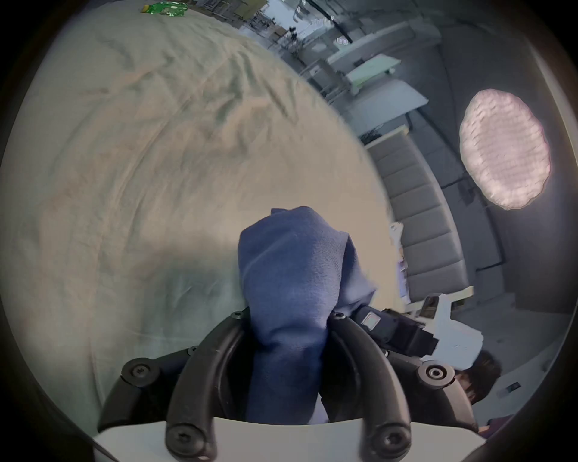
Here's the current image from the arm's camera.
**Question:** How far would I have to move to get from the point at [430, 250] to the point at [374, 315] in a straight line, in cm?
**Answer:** 85.0

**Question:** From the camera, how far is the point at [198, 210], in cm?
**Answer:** 11.5

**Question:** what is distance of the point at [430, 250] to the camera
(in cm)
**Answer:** 71.4

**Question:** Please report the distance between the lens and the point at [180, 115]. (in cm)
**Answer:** 11.7

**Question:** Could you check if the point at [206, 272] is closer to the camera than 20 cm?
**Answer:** yep

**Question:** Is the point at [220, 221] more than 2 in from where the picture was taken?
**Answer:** yep

